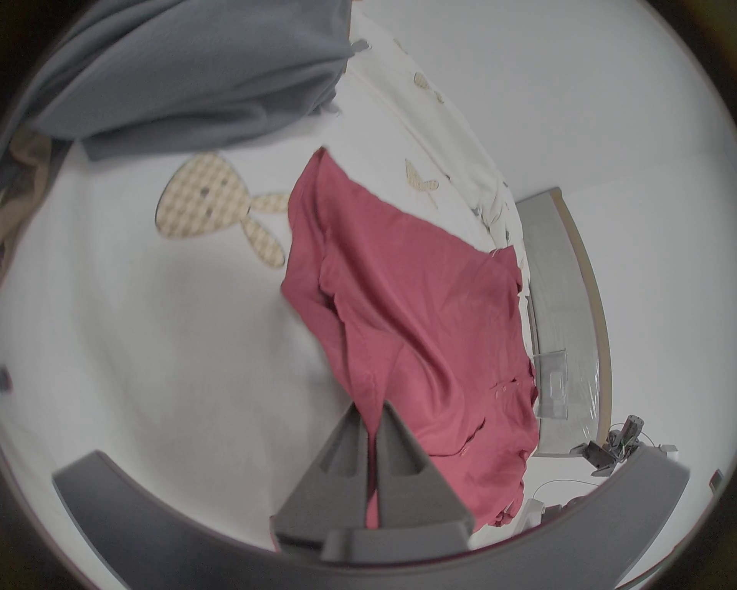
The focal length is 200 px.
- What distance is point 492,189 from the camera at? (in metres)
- 0.409 metres or so.
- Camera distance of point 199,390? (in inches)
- It's roughly 2.6 inches from the lens.
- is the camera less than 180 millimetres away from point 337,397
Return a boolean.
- True
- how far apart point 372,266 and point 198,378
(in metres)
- Best guess: 0.108 metres.
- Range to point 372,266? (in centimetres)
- I'd estimate 12.0 centimetres.
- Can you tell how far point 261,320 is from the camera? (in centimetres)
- Point 261,320 sits about 9.2 centimetres away.
